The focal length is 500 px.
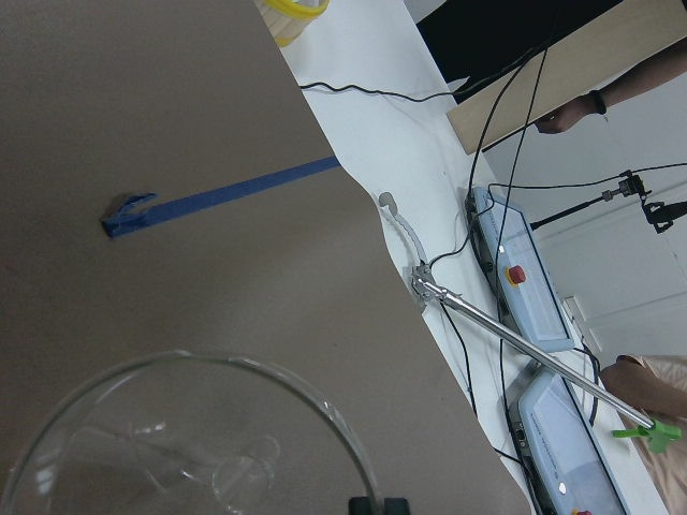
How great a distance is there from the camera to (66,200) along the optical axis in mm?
232

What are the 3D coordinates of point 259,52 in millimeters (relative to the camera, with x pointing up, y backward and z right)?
(164, -392, -66)

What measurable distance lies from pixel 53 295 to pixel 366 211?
0.255 m

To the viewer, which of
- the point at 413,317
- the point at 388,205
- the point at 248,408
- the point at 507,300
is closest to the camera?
the point at 248,408

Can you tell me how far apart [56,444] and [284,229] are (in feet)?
0.609

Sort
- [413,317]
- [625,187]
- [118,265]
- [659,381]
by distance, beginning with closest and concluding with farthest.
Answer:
[118,265], [413,317], [625,187], [659,381]

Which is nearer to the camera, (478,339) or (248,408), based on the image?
(248,408)

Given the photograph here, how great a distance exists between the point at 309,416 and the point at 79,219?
16.2 centimetres

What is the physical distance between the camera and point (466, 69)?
1.253 metres

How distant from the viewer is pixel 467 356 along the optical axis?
0.666m

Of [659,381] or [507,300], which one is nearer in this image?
[507,300]

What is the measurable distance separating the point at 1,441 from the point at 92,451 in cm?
3.2

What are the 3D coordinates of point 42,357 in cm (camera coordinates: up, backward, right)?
(-4.0, -20.0, -12.1)

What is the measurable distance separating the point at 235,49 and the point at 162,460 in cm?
28.8

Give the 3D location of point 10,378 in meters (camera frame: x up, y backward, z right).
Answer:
(-0.045, -0.190, -0.128)

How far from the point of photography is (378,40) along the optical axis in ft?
2.865

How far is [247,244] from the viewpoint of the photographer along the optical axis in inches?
12.03

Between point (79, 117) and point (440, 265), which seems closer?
point (79, 117)

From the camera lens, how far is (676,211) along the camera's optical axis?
40.98 inches

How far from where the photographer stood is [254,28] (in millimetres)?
399

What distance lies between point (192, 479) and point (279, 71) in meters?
0.309

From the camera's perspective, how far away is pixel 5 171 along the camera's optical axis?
217 millimetres

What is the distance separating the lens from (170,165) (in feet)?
0.934
